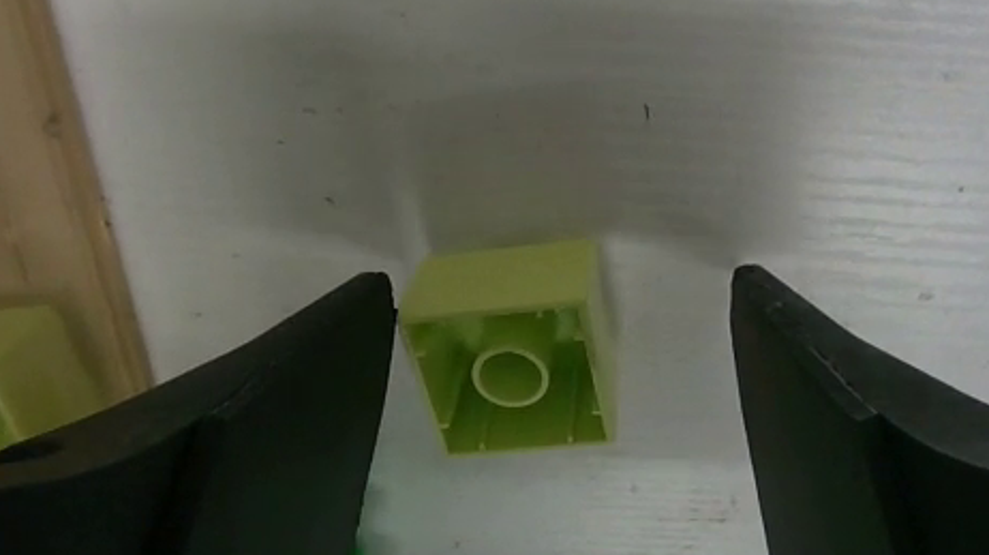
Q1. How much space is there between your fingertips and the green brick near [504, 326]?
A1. 12 mm

